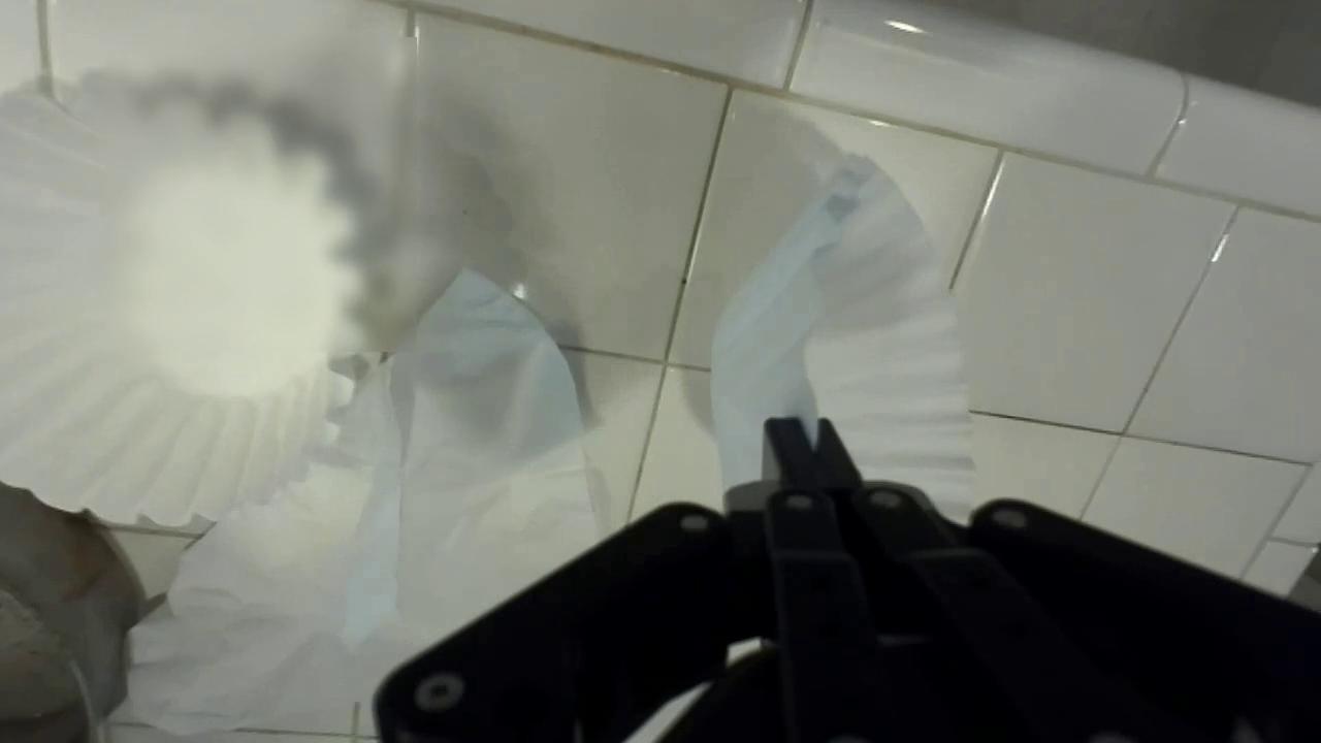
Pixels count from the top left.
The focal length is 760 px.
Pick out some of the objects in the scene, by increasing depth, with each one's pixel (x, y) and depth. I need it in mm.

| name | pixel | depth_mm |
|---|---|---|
| white paper coffee filter | [175, 296] | 287 |
| light blue paper | [455, 481] | 333 |

